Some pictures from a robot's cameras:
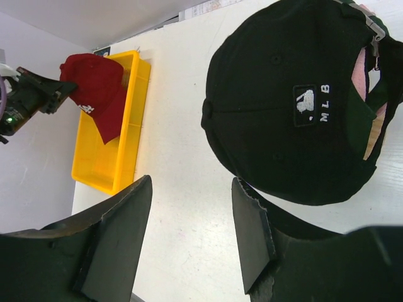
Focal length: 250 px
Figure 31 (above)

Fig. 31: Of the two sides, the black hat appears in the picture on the right.
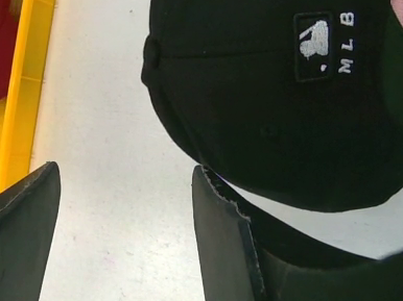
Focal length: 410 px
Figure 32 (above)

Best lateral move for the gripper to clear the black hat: left.
